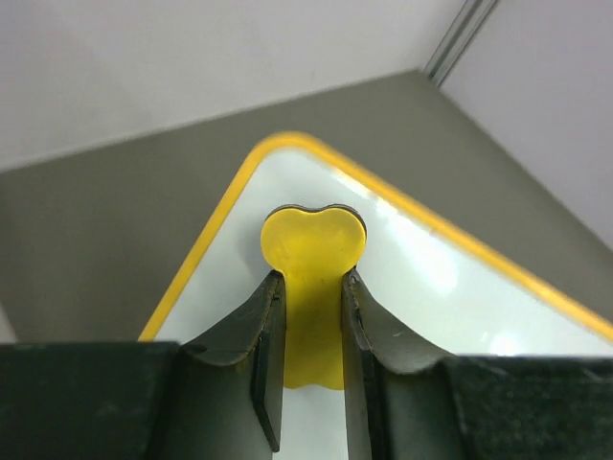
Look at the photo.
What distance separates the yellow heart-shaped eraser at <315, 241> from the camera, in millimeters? Approximately 128 mm.
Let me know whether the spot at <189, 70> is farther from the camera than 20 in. Nope.
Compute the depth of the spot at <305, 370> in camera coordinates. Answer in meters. Approximately 0.140 m.
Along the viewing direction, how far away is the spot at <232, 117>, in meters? Approximately 0.383 m.
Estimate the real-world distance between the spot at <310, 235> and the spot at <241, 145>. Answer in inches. Approximately 10.4 in.
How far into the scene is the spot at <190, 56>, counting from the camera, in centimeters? Approximately 30.7 cm.
